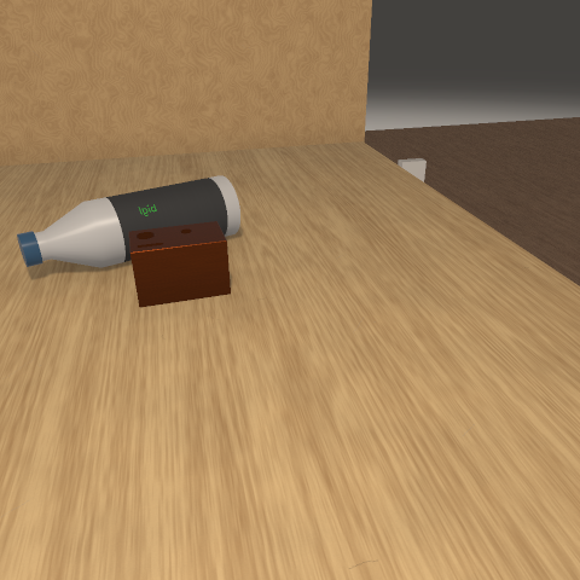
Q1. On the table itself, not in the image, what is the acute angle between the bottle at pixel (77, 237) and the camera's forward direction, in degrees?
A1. 57

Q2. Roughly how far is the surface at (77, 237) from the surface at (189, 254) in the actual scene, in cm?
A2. 11.4

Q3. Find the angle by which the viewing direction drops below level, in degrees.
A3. 29

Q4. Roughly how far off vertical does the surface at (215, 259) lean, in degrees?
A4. 0

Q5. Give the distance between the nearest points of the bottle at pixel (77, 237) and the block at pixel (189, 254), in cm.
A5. 2.4

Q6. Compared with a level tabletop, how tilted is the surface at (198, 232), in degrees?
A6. 0

